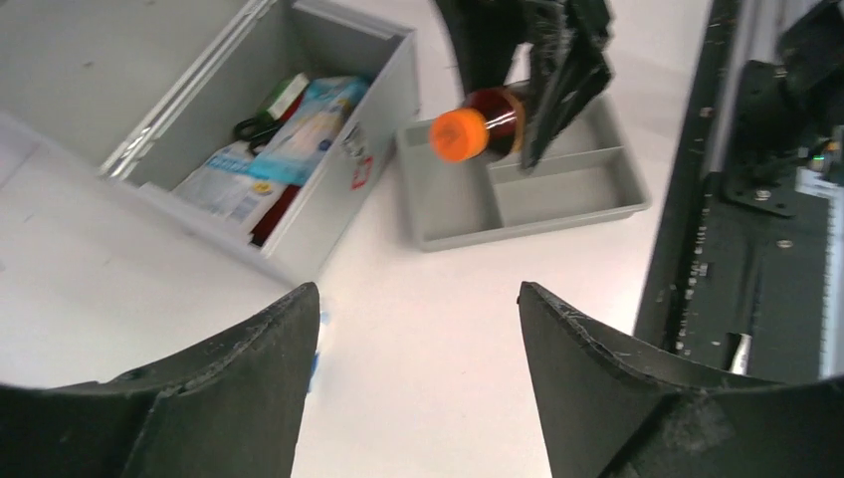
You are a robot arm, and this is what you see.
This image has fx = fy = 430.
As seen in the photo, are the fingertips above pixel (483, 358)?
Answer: Yes
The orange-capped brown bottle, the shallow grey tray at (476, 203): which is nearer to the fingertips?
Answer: The orange-capped brown bottle
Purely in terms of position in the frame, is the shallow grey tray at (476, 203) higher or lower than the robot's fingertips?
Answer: Higher
